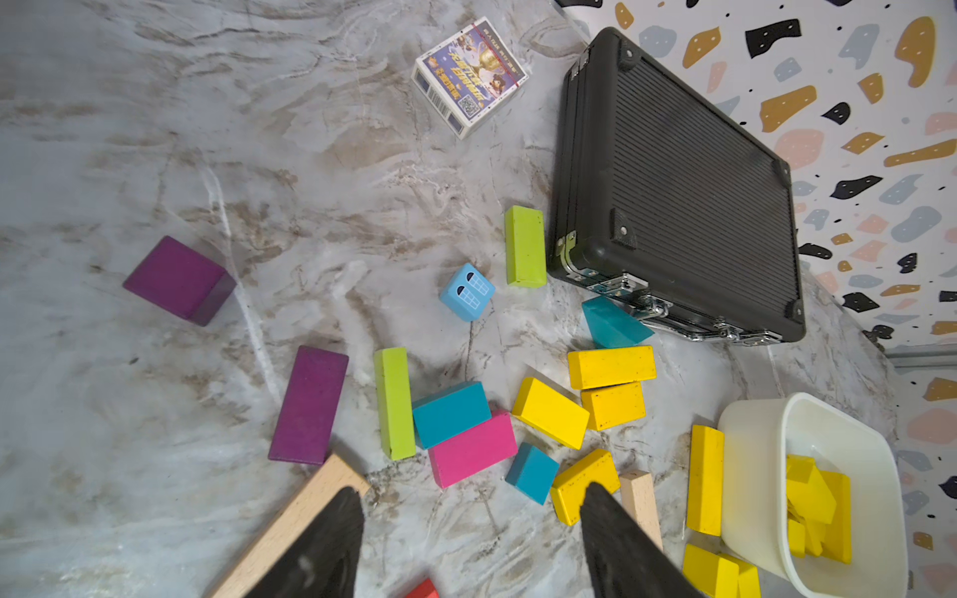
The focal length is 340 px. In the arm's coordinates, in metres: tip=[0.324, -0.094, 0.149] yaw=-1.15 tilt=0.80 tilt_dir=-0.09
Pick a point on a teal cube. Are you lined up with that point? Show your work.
Teal cube: pixel (533, 472)
Going straight down, the gripper lands at: (385, 442)
Gap right in the picture ≈ 0.109 m
Gap up in the picture ≈ -0.027 m
Picture right, in the arm's axes = (cos(yaw), sin(yaw)) = (cos(-1.15), sin(-1.15)) = (0.408, -0.913)
Picture up, in the arm's axes = (-sin(yaw), cos(yaw)) = (0.913, 0.408)
Move = gap right × picture right + gap up × picture up = 0.109 × (0.408, -0.913) + (-0.027) × (0.913, 0.408) = (0.020, -0.111) m
New position = tip + move = (0.324, -0.094) + (0.020, -0.111) = (0.344, -0.205) m
Length of the move = √(0.020² + (-0.111)²) = 0.113 m
Lined up (within 0.02 m)? 0.113 ≥ 0.02, so no
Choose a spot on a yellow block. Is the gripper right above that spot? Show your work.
Yellow block: pixel (546, 409)
Going straight down, the gripper lands at: (385, 442)
Gap right in the picture ≈ 0.123 m
Gap up in the picture ≈ 0.013 m
Picture right, in the arm's axes = (cos(yaw), sin(yaw)) = (cos(-1.15), sin(-1.15)) = (0.408, -0.913)
Picture up, in the arm's axes = (-sin(yaw), cos(yaw)) = (0.913, 0.408)
Move = gap right × picture right + gap up × picture up = 0.123 × (0.408, -0.913) + 0.013 × (0.913, 0.408) = (0.062, -0.107) m
New position = tip + move = (0.324, -0.094) + (0.062, -0.107) = (0.386, -0.201) m
Length of the move = √(0.062² + (-0.107)²) = 0.124 m
Lined up (within 0.02 m)? 0.124 ≥ 0.02, so no
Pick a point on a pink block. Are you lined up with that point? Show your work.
Pink block: pixel (480, 447)
Going straight down, the gripper lands at: (385, 442)
Gap right in the picture ≈ 0.067 m
Gap up in the picture ≈ -0.008 m
Picture right, in the arm's axes = (cos(yaw), sin(yaw)) = (cos(-1.15), sin(-1.15)) = (0.408, -0.913)
Picture up, in the arm's axes = (-sin(yaw), cos(yaw)) = (0.913, 0.408)
Move = gap right × picture right + gap up × picture up = 0.067 × (0.408, -0.913) + (-0.008) × (0.913, 0.408) = (0.020, -0.064) m
New position = tip + move = (0.324, -0.094) + (0.020, -0.064) = (0.344, -0.158) m
Length of the move = √(0.020² + (-0.064)²) = 0.067 m
Lined up (within 0.02 m)? 0.067 ≥ 0.02, so no
